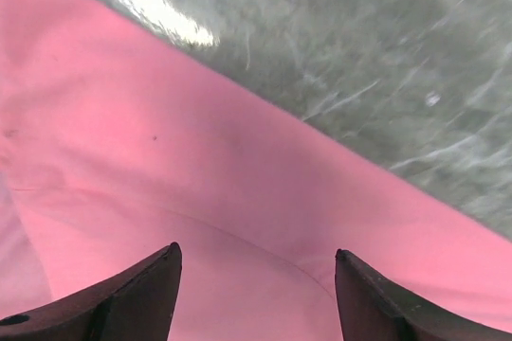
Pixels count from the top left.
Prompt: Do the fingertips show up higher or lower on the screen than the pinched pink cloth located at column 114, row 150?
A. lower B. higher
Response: A. lower

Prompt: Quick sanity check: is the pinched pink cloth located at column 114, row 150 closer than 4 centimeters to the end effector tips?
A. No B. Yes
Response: A. No

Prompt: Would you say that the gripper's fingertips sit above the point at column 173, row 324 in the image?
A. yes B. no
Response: A. yes

